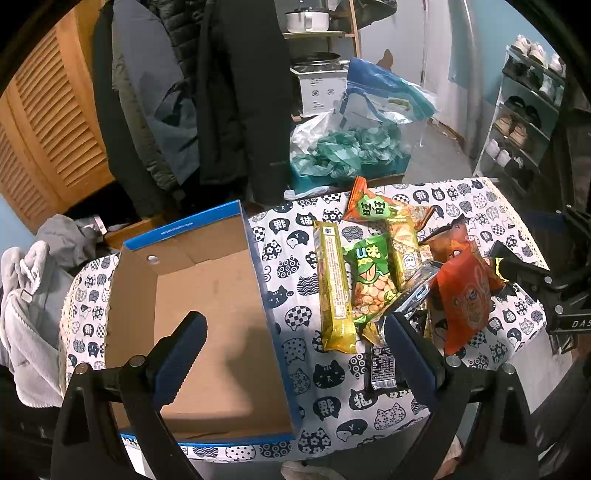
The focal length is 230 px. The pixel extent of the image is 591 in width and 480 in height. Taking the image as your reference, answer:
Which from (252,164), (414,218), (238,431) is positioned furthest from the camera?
(252,164)

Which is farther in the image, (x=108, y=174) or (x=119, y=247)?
(x=119, y=247)

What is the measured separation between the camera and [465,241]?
292 millimetres

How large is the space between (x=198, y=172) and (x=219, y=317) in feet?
1.440

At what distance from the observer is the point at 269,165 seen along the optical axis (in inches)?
18.30

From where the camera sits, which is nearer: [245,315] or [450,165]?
[245,315]

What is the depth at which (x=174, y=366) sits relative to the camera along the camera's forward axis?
70 mm

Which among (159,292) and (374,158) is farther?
(374,158)

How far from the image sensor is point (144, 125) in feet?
1.273

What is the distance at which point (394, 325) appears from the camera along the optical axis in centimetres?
9.7

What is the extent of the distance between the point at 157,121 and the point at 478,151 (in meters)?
1.716

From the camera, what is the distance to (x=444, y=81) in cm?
105.7

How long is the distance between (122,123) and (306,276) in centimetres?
56.3

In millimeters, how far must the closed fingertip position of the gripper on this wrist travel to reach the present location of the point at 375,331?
160

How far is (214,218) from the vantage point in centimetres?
32.8

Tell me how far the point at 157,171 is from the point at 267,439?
0.616 m

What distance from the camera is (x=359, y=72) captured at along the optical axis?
0.370m

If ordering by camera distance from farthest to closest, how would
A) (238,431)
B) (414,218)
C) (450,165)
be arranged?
(450,165)
(414,218)
(238,431)

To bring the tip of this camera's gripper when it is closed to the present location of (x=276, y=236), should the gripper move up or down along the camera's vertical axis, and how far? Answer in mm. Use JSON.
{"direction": "up", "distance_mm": 57}

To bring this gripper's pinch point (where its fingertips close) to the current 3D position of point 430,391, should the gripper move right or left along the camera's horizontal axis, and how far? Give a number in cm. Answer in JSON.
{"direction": "right", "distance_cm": 4.7}

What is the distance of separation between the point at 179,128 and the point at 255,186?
0.269 m

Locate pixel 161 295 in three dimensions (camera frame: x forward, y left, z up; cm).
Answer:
(37.2, 25.3, -8.9)

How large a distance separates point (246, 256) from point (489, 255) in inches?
19.47

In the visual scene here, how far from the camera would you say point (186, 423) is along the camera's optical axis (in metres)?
0.235

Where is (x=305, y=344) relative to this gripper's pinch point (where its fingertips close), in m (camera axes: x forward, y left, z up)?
(0.155, -0.015, -0.093)

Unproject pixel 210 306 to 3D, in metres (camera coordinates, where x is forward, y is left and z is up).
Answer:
(0.351, 0.139, -0.095)

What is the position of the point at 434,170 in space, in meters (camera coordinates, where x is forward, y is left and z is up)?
(1.071, -0.814, 0.455)
